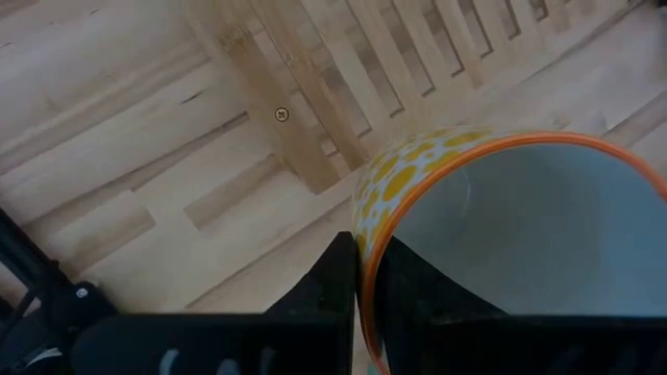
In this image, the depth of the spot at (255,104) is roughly 0.206 m.
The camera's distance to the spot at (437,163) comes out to 0.087 m.
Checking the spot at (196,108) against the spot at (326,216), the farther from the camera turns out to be the spot at (326,216).
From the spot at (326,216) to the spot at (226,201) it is 0.117 m.
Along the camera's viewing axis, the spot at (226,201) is 0.373 m out.
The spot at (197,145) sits 0.354 m from the camera.
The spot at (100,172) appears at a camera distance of 0.333 m.
